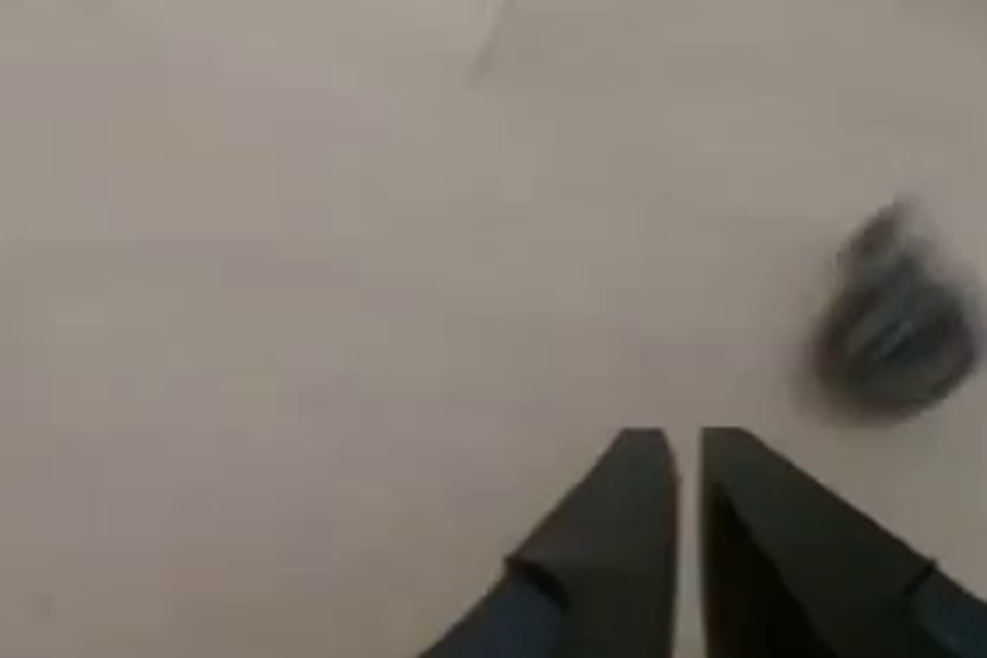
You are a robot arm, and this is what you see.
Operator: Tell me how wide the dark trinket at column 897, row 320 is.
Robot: Around 2.4 centimetres across.
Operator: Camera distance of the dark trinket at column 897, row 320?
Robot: I'd estimate 15.2 centimetres.
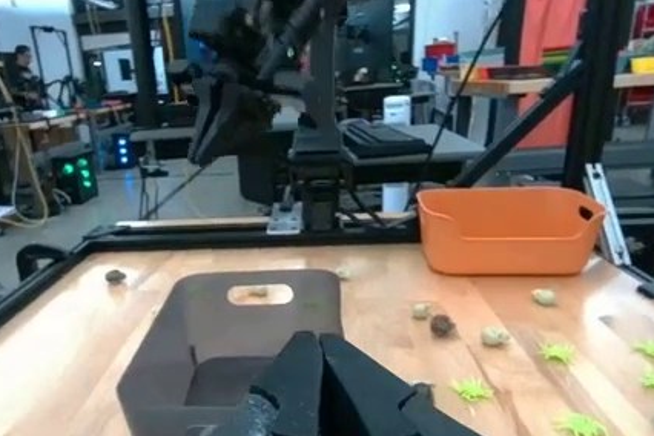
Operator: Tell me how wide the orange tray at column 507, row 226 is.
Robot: Around 20.5 centimetres across.
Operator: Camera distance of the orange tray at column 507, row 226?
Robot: I'd estimate 69.5 centimetres.
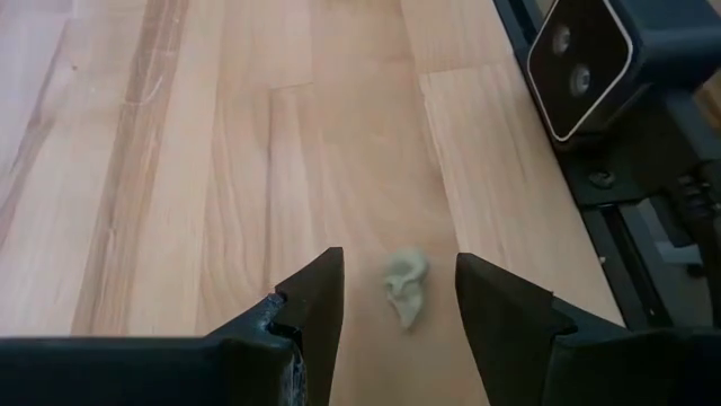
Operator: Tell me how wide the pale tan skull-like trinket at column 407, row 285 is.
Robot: Around 1.3 centimetres across.
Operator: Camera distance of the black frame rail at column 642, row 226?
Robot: I'd estimate 12.0 centimetres.
